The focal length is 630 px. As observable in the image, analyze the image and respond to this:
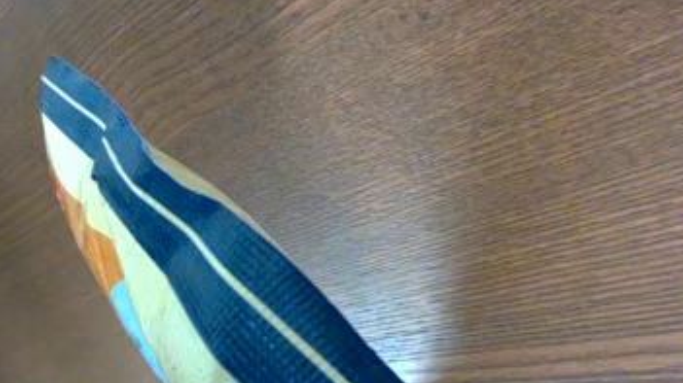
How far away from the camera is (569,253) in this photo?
215 mm

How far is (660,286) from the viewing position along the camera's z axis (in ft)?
0.674

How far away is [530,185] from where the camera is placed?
213 millimetres

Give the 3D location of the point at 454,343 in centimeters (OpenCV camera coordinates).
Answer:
(4.2, 5.8, 24.9)

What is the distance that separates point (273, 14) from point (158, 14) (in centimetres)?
5.9

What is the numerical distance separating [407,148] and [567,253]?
6.1 centimetres

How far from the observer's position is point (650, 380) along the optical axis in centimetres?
21.8

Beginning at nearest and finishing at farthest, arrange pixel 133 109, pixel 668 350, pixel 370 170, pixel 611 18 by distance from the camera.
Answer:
1. pixel 611 18
2. pixel 668 350
3. pixel 370 170
4. pixel 133 109

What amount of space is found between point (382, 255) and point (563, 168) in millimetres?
75

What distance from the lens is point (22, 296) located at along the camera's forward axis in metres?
0.417

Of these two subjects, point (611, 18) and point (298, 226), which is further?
point (298, 226)

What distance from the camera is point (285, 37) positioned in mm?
236

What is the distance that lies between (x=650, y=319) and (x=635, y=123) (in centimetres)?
6.2

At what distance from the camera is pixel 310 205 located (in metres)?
0.259

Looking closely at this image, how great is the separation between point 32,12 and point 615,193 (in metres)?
0.270

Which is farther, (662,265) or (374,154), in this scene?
(374,154)

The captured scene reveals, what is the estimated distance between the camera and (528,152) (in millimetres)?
209

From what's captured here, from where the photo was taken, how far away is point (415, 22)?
211 millimetres

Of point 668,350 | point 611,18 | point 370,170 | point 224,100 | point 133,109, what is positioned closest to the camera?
point 611,18

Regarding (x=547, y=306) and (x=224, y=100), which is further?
(x=224, y=100)

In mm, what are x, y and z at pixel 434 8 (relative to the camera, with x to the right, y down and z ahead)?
(28, -57, 207)

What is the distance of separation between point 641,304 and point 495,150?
64 millimetres

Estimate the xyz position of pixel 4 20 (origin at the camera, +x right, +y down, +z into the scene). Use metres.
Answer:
(-0.179, -0.092, 0.314)
